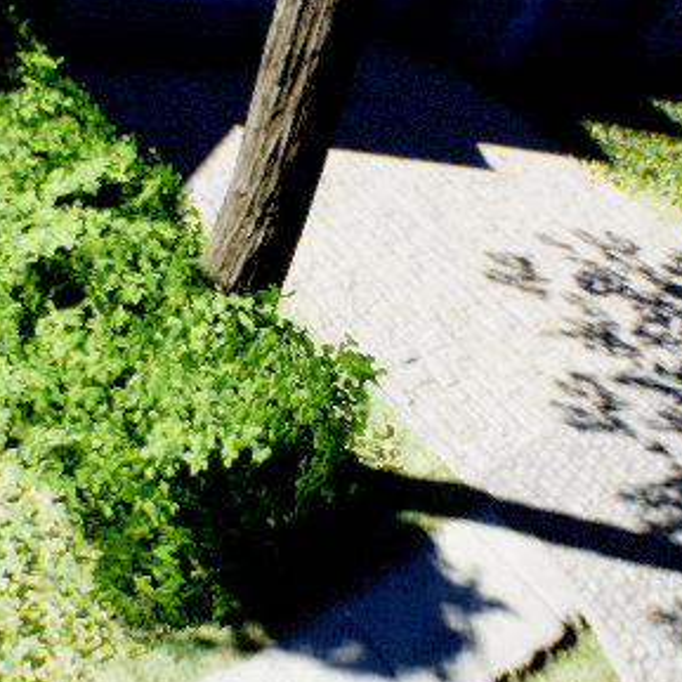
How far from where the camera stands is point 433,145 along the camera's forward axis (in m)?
14.1

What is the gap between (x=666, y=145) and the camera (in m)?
19.6

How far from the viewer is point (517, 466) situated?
316 inches

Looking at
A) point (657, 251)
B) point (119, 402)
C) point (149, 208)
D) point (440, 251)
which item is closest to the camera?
point (119, 402)

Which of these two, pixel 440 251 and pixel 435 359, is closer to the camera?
pixel 435 359

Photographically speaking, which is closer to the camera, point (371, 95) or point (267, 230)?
point (267, 230)

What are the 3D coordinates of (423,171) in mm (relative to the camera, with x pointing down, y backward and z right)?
(-2875, -12999, 1364)

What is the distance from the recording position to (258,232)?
4.88 metres

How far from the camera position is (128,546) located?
4.86 meters

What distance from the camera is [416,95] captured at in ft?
51.9

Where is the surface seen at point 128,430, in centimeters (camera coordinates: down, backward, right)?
(50, -414, -119)

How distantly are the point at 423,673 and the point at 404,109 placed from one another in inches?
459

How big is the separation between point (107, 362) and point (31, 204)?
1.58 m

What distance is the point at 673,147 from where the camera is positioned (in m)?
19.9

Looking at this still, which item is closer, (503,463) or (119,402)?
(119,402)

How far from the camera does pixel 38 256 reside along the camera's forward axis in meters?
4.24

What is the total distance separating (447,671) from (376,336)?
13.3ft

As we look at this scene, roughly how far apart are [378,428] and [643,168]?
1266cm

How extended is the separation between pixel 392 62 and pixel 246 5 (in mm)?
4718

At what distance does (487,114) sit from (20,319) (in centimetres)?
1341

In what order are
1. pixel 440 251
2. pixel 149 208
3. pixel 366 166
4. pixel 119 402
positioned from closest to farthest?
pixel 119 402
pixel 149 208
pixel 440 251
pixel 366 166

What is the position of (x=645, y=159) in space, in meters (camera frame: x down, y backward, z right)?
(-4.24, -18.27, 7.07)

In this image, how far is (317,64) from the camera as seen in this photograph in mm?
4228
